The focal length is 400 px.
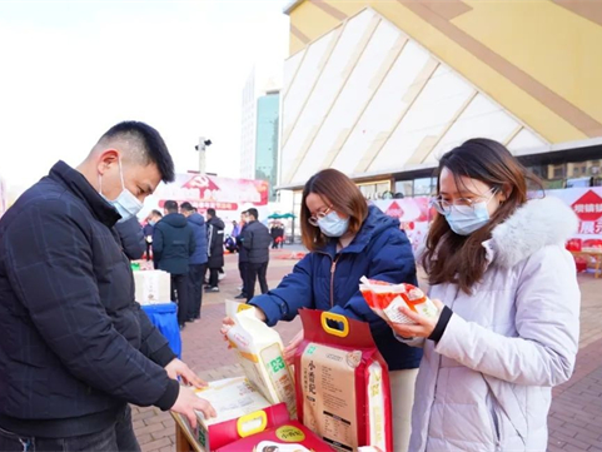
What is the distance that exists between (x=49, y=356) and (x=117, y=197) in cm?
58

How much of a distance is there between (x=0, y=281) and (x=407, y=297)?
124 cm

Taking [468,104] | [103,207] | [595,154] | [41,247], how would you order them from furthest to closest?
[468,104] → [595,154] → [103,207] → [41,247]

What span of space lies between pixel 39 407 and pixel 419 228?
57.3ft

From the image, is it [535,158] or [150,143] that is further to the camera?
[535,158]

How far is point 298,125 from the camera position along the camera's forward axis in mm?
29528

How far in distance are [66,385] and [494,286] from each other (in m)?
1.41

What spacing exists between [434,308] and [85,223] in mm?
1119

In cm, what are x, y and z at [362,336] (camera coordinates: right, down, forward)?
(19, 35, 127)

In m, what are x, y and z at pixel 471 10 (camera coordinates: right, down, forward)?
(7.59, -9.63, 18.29)

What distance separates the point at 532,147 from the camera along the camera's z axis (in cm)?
1609

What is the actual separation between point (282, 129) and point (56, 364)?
31249 millimetres

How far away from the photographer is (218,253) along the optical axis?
892 centimetres

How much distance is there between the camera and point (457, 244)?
158 cm

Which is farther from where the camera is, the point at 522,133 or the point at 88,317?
the point at 522,133

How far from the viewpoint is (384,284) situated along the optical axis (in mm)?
1285

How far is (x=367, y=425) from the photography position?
1.22 meters

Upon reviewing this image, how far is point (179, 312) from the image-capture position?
6254mm

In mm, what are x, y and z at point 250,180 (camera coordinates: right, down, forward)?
(-2575, -2298, 20451)

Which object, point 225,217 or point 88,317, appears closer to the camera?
point 88,317

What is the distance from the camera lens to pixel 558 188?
15316 mm

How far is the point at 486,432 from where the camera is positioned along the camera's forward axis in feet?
4.29

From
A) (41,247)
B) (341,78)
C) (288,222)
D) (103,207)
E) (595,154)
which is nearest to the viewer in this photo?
(41,247)
